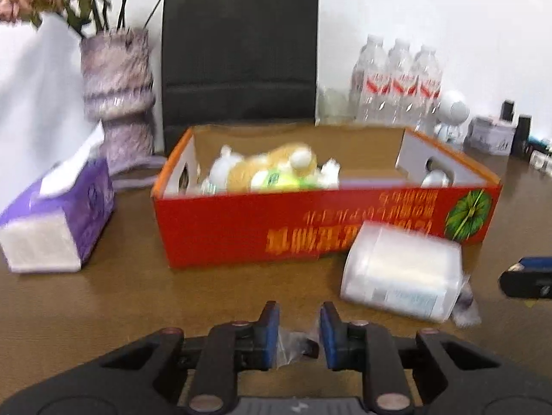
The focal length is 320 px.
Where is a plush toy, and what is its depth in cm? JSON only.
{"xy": [289, 166], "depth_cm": 32.8}
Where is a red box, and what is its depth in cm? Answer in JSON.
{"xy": [225, 228], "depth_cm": 24.5}
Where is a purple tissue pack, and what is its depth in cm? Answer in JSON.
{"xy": [42, 234], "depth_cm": 22.1}
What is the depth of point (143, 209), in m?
0.358
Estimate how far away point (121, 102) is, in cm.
42.3
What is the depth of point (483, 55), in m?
0.612
